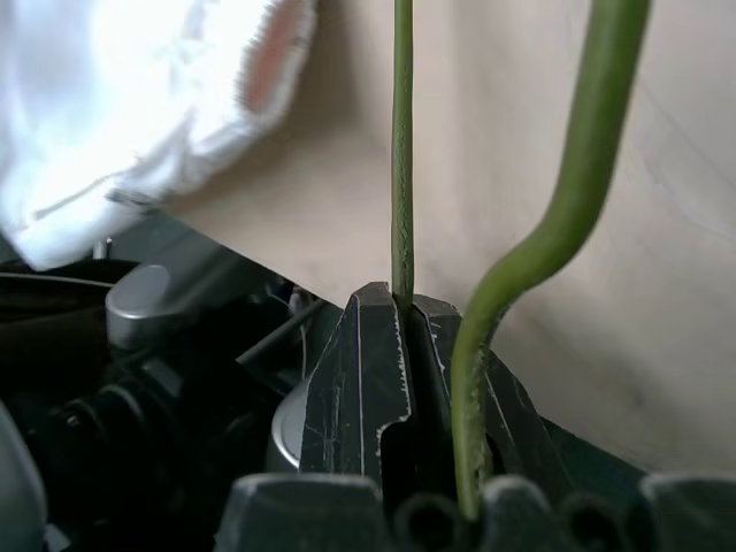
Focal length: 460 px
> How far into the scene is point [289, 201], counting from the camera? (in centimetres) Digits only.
13.8
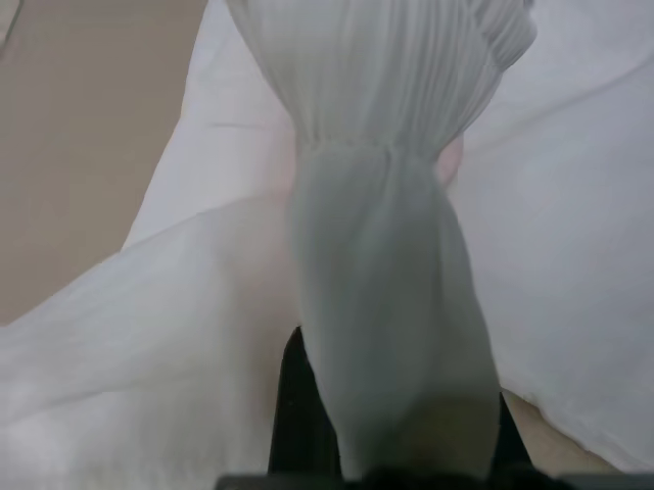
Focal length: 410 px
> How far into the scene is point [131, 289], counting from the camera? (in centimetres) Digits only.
16.1
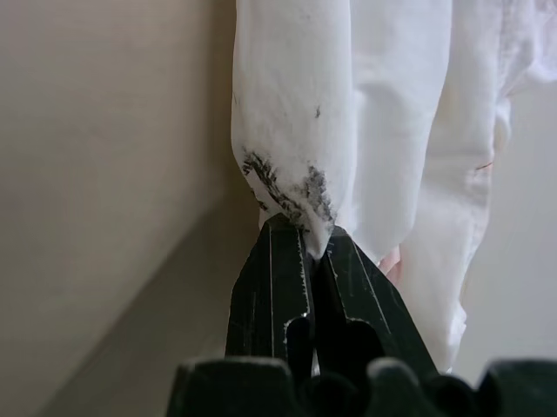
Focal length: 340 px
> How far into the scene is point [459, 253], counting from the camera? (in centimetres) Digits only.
15.4
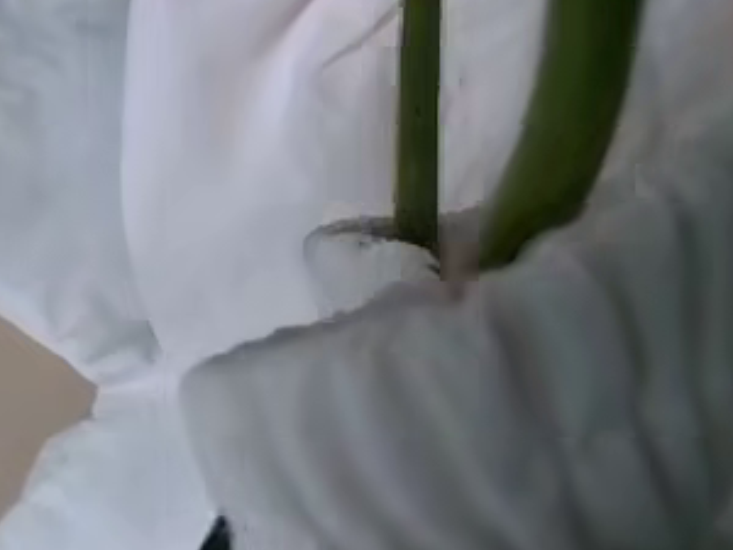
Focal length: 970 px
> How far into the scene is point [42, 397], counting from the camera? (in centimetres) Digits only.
28.3
